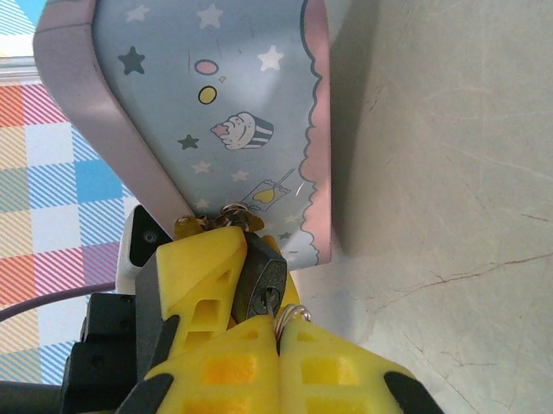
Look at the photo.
[request] How long would a straight line from the thin grey key at (270, 306) to the small dark padlock at (262, 277) be?
[reply] ~0.4 inches
[request] How far from the camera would you say the pale-blue cartoon tin at (232, 112) is?
[reply] ~4.1 inches
[request] Please estimate how far the spot at (100, 34) lies from the spot at (383, 56).
[reply] ~4.2 inches
